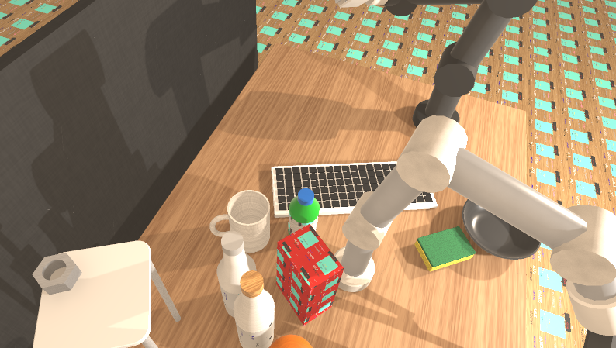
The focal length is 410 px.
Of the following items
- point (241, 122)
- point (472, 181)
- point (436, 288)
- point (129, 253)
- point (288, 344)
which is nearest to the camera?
point (472, 181)

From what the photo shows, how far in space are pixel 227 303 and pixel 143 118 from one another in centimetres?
40.0

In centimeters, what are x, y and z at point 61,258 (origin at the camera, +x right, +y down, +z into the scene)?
(-28.3, 9.7, 47.4)

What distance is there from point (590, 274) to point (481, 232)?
16.66 inches

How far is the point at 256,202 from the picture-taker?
0.793 m

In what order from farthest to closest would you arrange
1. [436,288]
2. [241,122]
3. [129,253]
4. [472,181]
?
[241,122], [436,288], [129,253], [472,181]

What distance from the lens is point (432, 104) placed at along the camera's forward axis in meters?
0.998

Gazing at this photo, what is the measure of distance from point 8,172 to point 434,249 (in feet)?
2.352

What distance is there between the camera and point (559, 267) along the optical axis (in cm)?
46.3

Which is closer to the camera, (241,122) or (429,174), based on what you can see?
(429,174)

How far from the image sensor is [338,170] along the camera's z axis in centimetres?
92.6

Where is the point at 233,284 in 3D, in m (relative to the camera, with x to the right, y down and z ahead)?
(-0.112, 0.166, 0.611)

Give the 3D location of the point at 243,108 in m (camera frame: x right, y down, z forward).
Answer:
(-0.167, -0.170, 1.051)

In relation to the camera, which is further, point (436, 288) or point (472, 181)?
point (436, 288)

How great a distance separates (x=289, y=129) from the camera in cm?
101.8

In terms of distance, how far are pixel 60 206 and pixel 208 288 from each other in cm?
28.2

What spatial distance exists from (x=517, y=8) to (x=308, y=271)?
0.610m

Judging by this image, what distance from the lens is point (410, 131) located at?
1.044 metres

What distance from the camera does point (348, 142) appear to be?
3.291ft

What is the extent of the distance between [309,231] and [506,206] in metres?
0.302

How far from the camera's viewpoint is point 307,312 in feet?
2.212

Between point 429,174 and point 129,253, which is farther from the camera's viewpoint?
point 129,253

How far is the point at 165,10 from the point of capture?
0.773m
